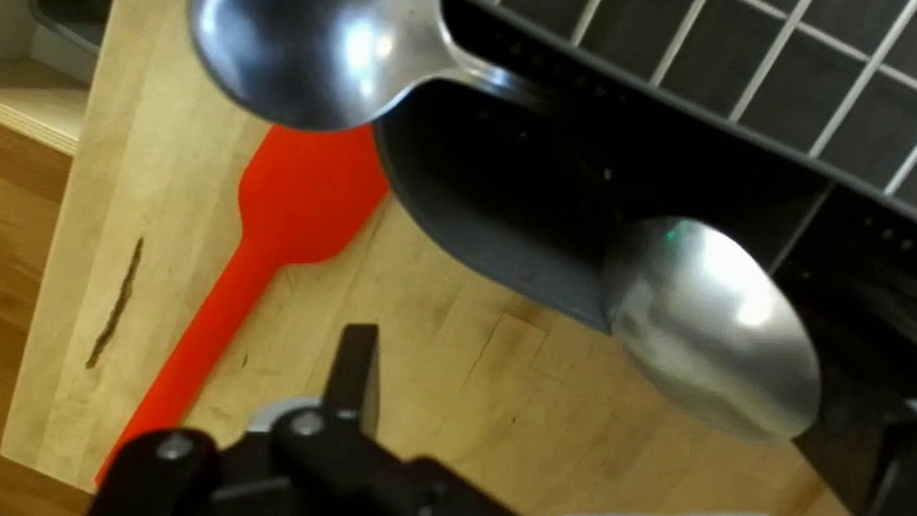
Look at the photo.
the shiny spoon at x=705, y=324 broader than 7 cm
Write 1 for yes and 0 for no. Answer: 0
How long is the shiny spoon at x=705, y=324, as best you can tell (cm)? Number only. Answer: 5.9
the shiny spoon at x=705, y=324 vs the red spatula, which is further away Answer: red spatula
